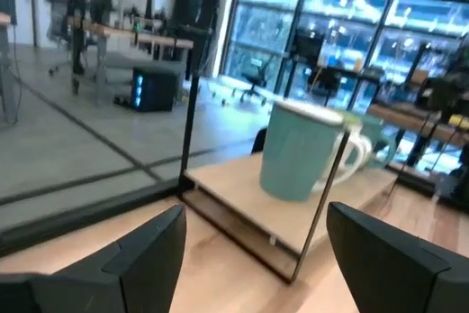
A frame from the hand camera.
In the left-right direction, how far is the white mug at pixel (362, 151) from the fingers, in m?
right 0.16 m

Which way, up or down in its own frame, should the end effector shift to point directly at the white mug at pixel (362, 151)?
down

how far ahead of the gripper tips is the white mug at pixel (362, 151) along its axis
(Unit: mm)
about 253 mm

